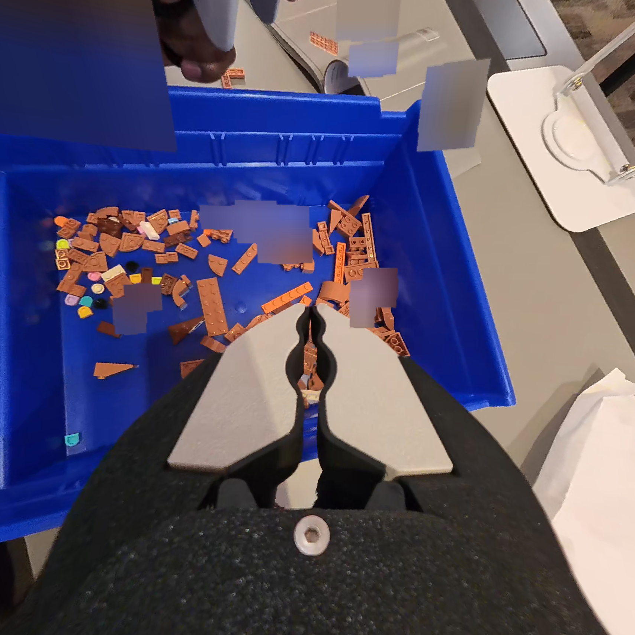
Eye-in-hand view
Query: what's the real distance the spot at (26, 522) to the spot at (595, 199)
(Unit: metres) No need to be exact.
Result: about 0.58 m
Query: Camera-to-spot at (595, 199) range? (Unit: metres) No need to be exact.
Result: about 0.38 m
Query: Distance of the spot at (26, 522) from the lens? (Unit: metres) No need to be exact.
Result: about 0.11 m
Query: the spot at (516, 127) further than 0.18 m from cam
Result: yes
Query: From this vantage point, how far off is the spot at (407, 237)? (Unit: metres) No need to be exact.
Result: about 0.24 m
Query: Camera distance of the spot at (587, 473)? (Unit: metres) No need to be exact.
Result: about 0.25 m
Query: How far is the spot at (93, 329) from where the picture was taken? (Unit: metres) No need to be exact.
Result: about 0.22 m
